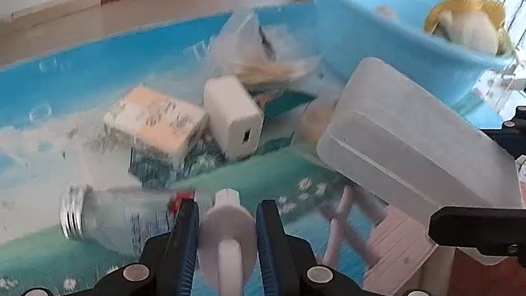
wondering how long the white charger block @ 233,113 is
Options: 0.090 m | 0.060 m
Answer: 0.060 m
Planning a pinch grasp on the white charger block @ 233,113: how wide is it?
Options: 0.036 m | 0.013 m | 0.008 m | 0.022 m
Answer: 0.036 m
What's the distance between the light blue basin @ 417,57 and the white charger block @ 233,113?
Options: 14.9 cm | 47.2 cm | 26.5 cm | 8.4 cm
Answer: 14.9 cm
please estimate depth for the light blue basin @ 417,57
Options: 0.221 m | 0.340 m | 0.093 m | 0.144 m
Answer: 0.221 m
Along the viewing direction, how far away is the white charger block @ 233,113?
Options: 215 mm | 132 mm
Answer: 215 mm
